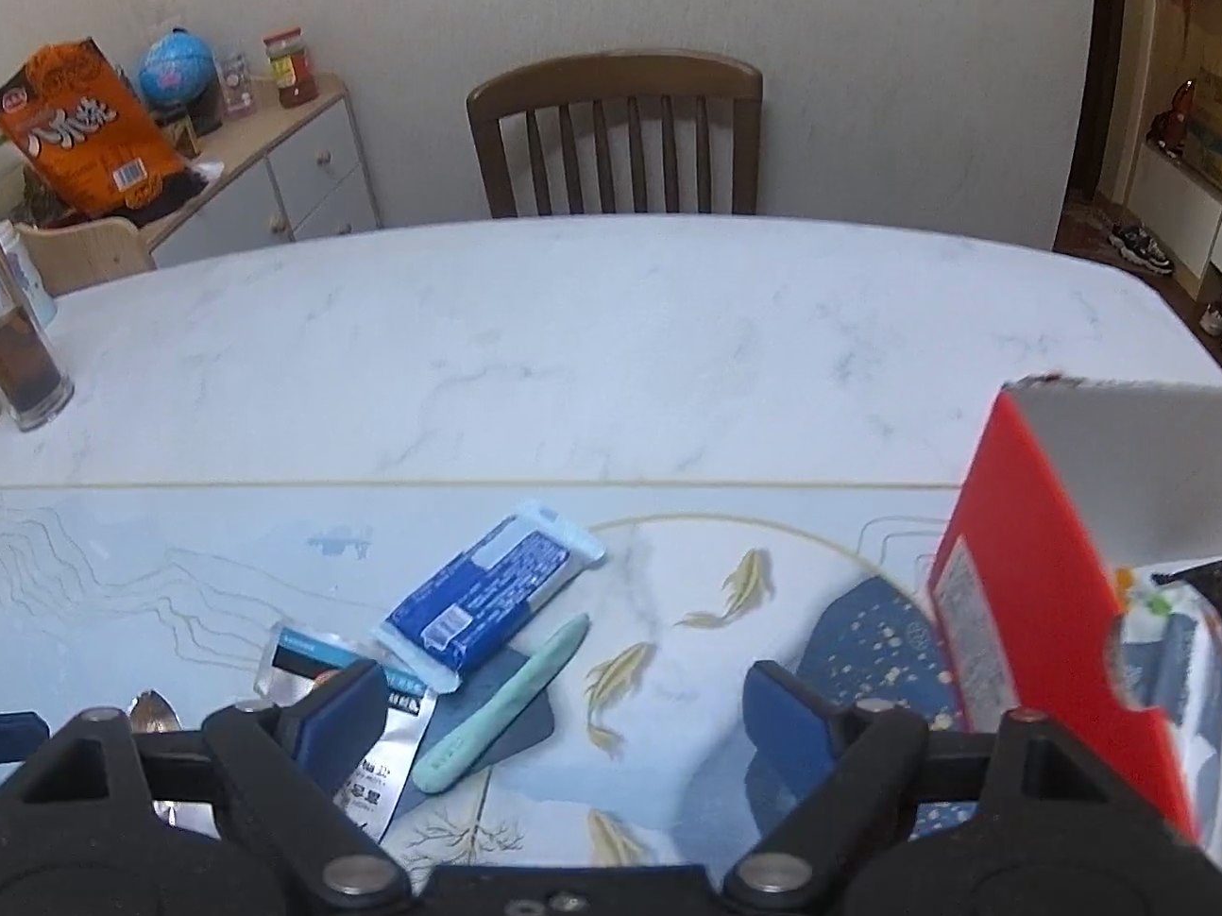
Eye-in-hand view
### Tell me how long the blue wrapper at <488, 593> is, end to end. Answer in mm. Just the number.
94

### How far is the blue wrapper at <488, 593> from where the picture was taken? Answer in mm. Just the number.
286

